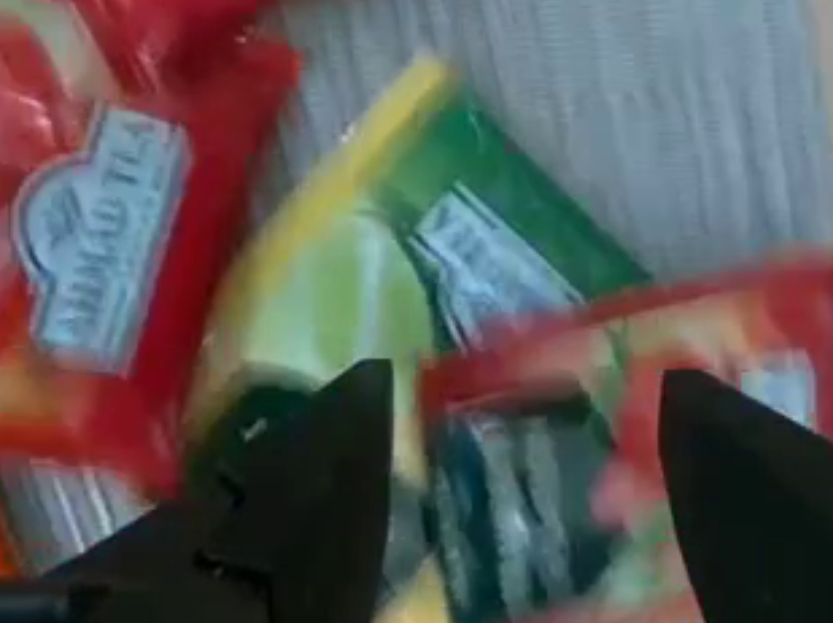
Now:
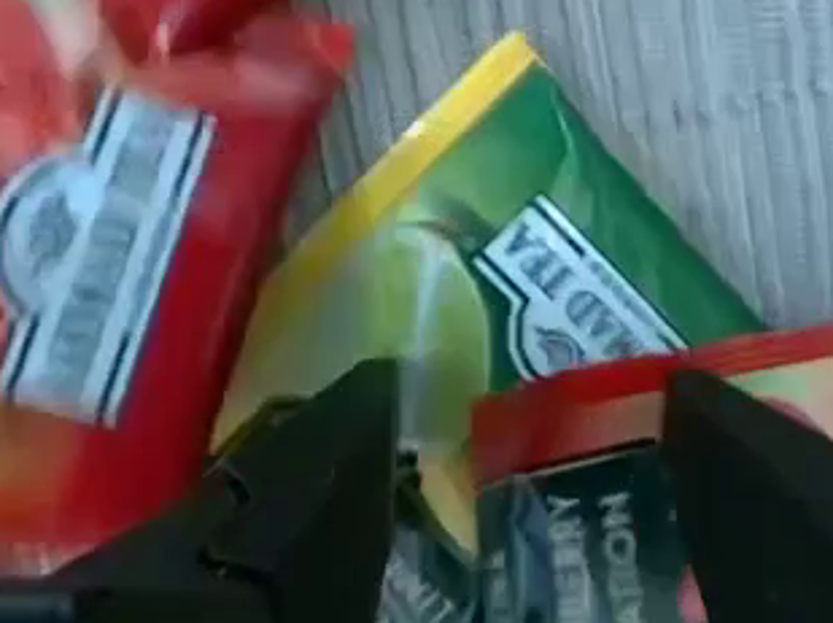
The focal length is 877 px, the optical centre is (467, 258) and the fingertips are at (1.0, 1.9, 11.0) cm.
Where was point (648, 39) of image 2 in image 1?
[549, 39]
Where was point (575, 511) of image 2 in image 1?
[500, 429]
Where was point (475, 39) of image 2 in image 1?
[406, 48]
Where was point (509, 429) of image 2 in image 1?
[452, 382]
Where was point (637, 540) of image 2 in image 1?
[554, 453]
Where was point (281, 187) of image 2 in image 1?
[246, 176]
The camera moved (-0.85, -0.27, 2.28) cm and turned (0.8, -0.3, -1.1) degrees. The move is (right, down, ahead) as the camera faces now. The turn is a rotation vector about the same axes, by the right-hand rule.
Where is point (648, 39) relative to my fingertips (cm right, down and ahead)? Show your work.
In image 1: (549, 39)
Lens distortion: small
Corrected for the turn = (549, 39) rotated by (-0.8, 0.3, 1.1) degrees = (557, 54)
Disparity in x = 557 - 648 = -91 px
Pixels from centre = 557 - 467 = 90 px
Depth = (focal length * move right - pixels from centre * move ahead) / disparity = (877 * (-0.85) - 90 * 2.28) / (-91) = (-745.45 - 205.2) / (-91) = -950.65 / (-91) = 10.4 cm
Right of the camera = (x - centre x) * depth / focal length = (648 - 467) * 10.4 / 877 = 2.1 cm
Down from the camera = (y - centre y) * depth / focal length = (39 - 258) * 10.4 / 877 = -2.6 cm
Offset = (right, down, depth) - fingertips = (2.1, -2.6, 10.4) - (1.0, 1.9, 11.0) = (1.1, -4.5, -0.6) cm
Would closing now pinch that exact spot? no
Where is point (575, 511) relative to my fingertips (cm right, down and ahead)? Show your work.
In image 1: (500, 429)
Lens distortion: small
Corrected for the turn = (500, 429) rotated by (-0.8, 0.3, 1.1) degrees = (501, 442)
Disparity in x = 501 - 575 = -74 px
Pixels from centre = 501 - 467 = 34 px
Depth = (focal length * move right - pixels from centre * move ahead) / disparity = (877 * (-0.85) - 34 * 2.28) / (-74) = (-745.45 - 77.52) / (-74) = -822.97 / (-74) = 11.1 cm
Right of the camera = (x - centre x) * depth / focal length = (575 - 467) * 11.1 / 877 = 1.4 cm
Down from the camera = (y - centre y) * depth / focal length = (511 - 258) * 11.1 / 877 = 3.2 cm
Offset = (right, down, depth) - fingertips = (1.4, 3.2, 11.1) - (1.0, 1.9, 11.0) = (0.4, 1.3, 0.1) cm
Would closing now pinch that exact spot? maybe
